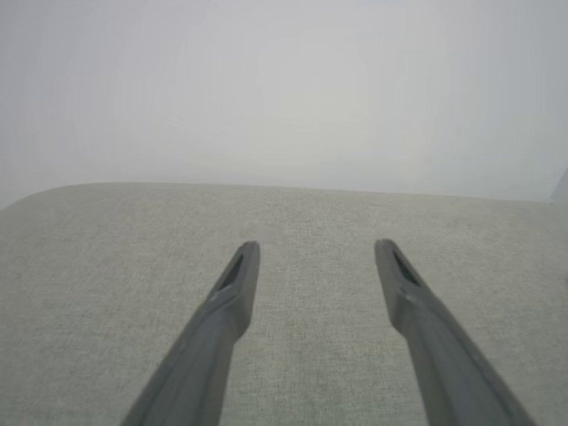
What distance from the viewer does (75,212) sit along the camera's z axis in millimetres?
377

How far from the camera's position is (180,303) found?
0.244 meters

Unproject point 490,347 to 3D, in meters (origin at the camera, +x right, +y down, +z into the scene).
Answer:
(0.154, 0.101, 0.201)

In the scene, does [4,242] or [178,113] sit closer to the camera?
[4,242]

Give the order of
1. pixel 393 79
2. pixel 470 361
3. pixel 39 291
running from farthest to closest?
pixel 393 79, pixel 39 291, pixel 470 361

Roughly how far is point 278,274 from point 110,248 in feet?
0.568

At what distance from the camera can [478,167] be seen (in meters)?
0.611

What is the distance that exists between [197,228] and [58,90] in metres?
0.407

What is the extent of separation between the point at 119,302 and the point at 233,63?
414 mm

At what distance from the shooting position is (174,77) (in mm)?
511

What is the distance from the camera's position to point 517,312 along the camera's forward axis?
0.226 m

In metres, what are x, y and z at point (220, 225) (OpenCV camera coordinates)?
(-0.070, 0.014, 0.339)

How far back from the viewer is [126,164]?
59.0 cm

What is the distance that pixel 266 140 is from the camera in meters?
0.571

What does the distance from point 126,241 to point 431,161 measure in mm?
578

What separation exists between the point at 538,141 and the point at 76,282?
841 mm

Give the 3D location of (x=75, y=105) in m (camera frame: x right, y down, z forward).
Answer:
(-0.360, -0.188, 0.532)

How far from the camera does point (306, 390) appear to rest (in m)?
0.184

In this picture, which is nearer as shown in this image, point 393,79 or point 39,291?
point 39,291

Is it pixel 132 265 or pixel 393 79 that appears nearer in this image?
pixel 132 265

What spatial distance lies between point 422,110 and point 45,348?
2.041 ft

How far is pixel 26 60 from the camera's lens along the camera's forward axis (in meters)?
0.491

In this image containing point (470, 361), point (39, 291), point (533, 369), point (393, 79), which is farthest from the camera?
point (393, 79)
